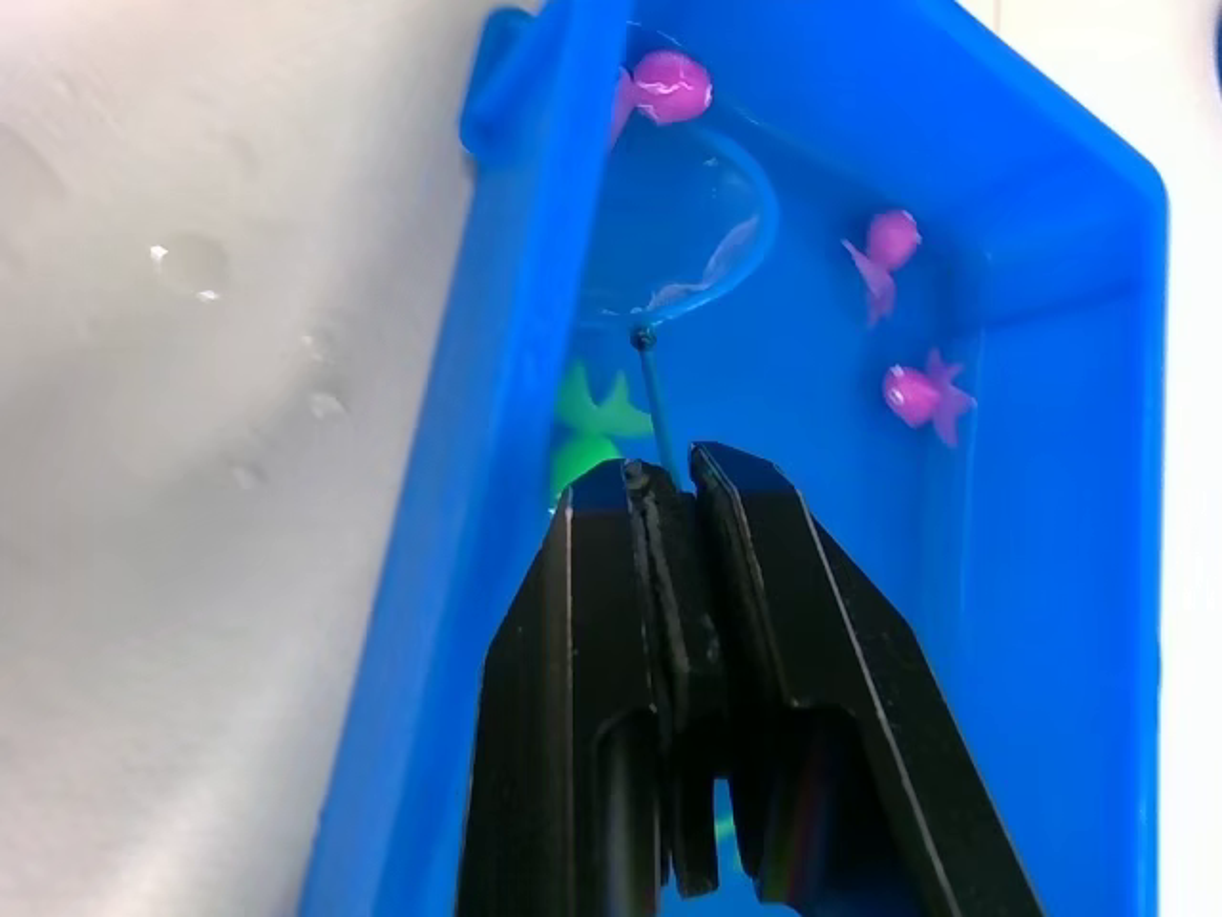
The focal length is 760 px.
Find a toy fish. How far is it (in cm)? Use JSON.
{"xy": [669, 86], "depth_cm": 18.6}
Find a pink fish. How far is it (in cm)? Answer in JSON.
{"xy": [919, 396], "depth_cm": 24.2}
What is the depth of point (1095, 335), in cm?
23.5
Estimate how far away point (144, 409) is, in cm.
15.0
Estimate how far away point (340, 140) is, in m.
0.174
